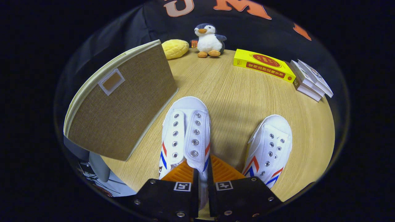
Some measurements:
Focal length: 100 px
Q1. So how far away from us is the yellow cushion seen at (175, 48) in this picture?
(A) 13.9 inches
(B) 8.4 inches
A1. A

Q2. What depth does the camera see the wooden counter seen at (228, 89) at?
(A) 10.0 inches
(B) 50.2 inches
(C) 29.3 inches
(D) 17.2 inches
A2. A

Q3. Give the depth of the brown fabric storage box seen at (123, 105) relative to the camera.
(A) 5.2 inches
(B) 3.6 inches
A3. A

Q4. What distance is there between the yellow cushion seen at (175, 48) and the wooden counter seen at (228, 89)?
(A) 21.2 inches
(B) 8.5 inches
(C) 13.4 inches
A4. C

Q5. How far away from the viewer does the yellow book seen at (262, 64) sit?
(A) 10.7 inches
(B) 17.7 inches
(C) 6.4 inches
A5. A

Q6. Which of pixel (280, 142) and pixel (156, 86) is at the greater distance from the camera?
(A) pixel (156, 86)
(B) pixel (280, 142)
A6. A

